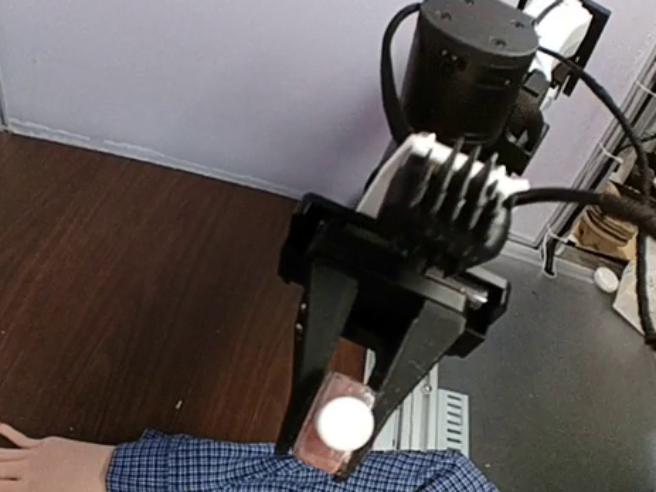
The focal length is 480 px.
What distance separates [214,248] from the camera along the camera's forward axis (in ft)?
1.99

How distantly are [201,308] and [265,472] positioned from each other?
22.1 cm

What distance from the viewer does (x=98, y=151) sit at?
0.70m

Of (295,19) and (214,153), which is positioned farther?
(214,153)

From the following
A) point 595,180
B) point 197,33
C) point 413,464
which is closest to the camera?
point 413,464

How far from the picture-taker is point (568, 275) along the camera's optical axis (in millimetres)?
742

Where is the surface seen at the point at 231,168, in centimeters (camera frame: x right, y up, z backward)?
(-15.4, 12.6, -75.1)

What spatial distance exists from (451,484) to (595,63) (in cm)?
55.8

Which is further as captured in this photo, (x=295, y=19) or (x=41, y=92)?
(x=41, y=92)

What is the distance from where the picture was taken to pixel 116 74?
2.186 ft

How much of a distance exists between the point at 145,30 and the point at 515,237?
2.196ft

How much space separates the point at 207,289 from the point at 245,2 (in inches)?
15.07

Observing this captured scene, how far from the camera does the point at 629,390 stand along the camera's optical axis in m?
0.59

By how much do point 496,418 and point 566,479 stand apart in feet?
0.39

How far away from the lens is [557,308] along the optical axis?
0.68 meters

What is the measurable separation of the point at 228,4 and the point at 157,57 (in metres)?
0.14

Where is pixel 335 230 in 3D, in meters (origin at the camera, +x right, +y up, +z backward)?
(0.003, 0.006, -0.196)

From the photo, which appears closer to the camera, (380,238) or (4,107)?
(380,238)

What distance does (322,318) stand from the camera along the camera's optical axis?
0.595 feet

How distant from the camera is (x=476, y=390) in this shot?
1.762 ft

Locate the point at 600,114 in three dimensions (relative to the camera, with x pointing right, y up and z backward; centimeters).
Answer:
(39.6, 19.6, -60.5)

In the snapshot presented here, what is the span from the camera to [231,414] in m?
0.45

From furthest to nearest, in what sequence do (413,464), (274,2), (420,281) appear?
(274,2), (413,464), (420,281)
